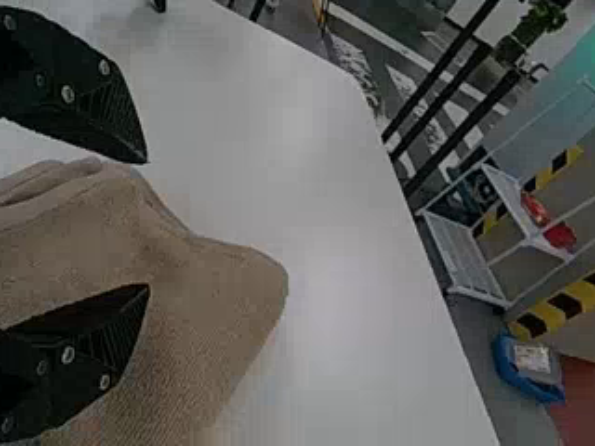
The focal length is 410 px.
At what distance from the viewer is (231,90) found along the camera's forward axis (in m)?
0.543

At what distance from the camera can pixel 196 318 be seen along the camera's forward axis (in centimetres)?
26.2

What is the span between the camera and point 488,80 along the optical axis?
670.2 centimetres

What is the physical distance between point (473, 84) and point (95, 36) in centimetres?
661.3

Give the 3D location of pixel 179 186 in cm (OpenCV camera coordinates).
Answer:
(-10.9, -3.4, 37.1)

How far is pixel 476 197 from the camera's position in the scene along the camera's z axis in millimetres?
2561

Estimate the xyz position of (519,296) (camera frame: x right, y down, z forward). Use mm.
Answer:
(1129, 374, 2059)

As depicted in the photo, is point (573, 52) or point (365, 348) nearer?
point (365, 348)

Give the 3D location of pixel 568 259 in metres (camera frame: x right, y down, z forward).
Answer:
(1.217, 0.163, 1.821)

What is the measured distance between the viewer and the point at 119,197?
28.3 cm

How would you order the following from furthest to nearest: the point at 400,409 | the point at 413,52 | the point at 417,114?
the point at 413,52, the point at 417,114, the point at 400,409

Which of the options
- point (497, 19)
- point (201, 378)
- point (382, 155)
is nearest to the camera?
point (201, 378)

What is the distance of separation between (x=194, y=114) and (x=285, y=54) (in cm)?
34.6

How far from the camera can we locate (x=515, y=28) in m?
6.147

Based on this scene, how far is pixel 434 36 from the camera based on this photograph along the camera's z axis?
6480 millimetres

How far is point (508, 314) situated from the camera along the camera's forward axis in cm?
210.5

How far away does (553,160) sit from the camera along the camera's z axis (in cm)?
215.7

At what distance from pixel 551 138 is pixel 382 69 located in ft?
8.006

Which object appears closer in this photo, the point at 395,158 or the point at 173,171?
the point at 173,171

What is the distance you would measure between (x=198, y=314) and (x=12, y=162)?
187mm

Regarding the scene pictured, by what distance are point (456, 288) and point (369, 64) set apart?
295.2 centimetres

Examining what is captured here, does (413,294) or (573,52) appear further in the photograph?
(573,52)

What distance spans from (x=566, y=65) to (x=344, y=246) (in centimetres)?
249.1
